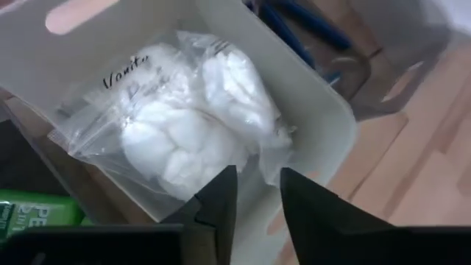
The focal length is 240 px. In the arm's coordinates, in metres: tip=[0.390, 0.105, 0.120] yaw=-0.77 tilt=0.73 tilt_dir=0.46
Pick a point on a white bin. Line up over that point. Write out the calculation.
White bin: at (323, 110)
Where the gripper would land: (215, 195)
Offset right in the image ≈ 0.062 m
Offset up in the image ≈ 0.053 m
Image right, in the arm's axes = (cos(yaw), sin(yaw)) = (cos(-0.77), sin(-0.77)) = (0.718, -0.696)
Image up, in the arm's axes = (-sin(yaw), cos(yaw)) = (0.696, 0.718)
Move = offset right × image right + offset up × image up = 0.062 × (0.718, -0.696) + 0.053 × (0.696, 0.718) = (0.081, -0.005) m
New position = tip + move = (0.390, 0.105) + (0.081, -0.005) = (0.471, 0.100) m
Length of the move = √(0.081² + (-0.005)²) = 0.081 m
Lined up before the move (within 0.02 m)? 0.081 ≥ 0.02, so no
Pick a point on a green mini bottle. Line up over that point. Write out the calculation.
Green mini bottle: at (33, 210)
Where the gripper would land: (215, 195)
Offset right in the image ≈ -0.120 m
Offset up in the image ≈ -0.014 m
Image right, in the arm's axes = (cos(yaw), sin(yaw)) = (cos(-0.77), sin(-0.77)) = (0.718, -0.696)
Image up, in the arm's axes = (-sin(yaw), cos(yaw)) = (0.696, 0.718)
Move = offset right × image right + offset up × image up = -0.120 × (0.718, -0.696) + (-0.014) × (0.696, 0.718) = (-0.096, 0.073) m
New position = tip + move = (0.390, 0.105) + (-0.096, 0.073) = (0.294, 0.178) m
Length of the move = √((-0.096)² + 0.073²) = 0.121 m
Lined up before the move (within 0.02 m)? 0.121 ≥ 0.02, so no
